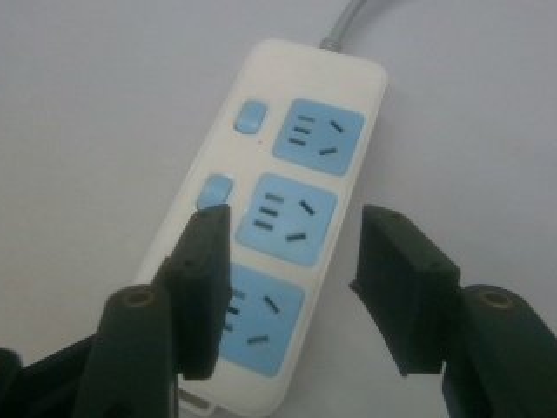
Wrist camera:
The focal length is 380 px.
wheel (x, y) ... not in view
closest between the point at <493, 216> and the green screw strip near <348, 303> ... not visible
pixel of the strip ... <286, 216>
